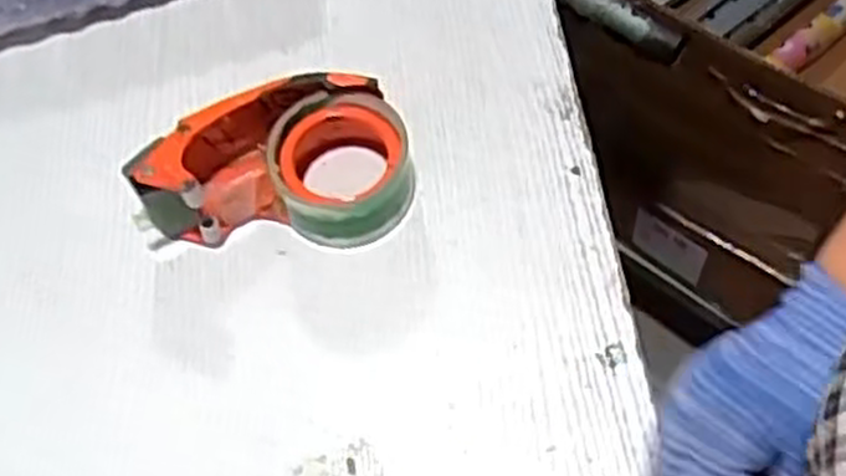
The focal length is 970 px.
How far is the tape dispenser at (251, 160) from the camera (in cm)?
58.5
